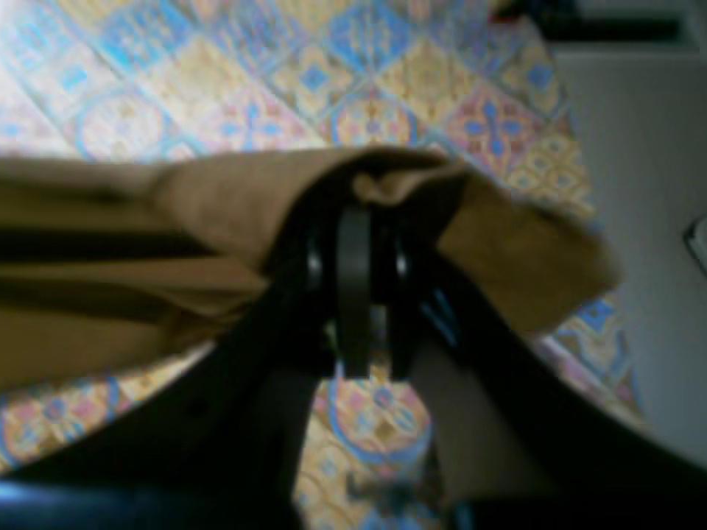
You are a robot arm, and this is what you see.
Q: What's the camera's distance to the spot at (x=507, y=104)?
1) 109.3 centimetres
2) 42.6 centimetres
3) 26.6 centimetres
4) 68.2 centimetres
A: 2) 42.6 centimetres
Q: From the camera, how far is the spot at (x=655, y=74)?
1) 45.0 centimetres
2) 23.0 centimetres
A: 1) 45.0 centimetres
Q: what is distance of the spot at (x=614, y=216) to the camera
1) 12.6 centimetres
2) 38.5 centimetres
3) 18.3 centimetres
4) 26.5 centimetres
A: 2) 38.5 centimetres
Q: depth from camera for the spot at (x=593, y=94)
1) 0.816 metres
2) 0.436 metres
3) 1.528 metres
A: 2) 0.436 metres
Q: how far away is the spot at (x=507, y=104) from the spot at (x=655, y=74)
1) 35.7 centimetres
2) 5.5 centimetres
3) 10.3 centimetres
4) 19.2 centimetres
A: 4) 19.2 centimetres
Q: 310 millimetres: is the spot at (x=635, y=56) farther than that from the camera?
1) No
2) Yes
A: 2) Yes
